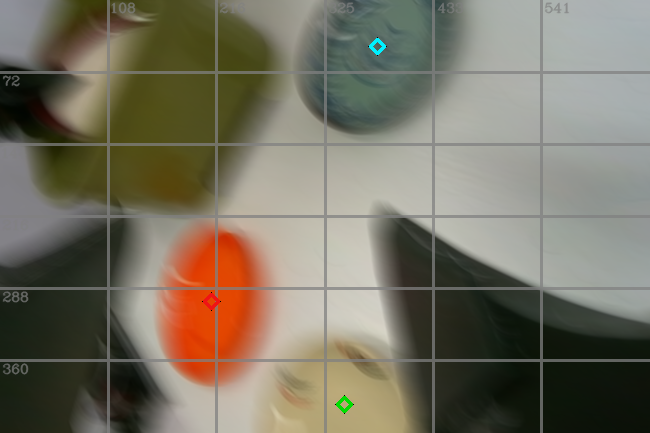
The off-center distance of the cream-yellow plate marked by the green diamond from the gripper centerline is 5.5 centimeters to the right.
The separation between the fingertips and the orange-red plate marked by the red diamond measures 37.3 centimeters.
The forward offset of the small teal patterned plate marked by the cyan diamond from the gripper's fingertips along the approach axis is 26.1 centimeters.
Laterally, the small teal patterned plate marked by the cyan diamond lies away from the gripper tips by 9.2 centimeters to the right.
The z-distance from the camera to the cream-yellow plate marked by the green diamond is 34.0 centimeters.
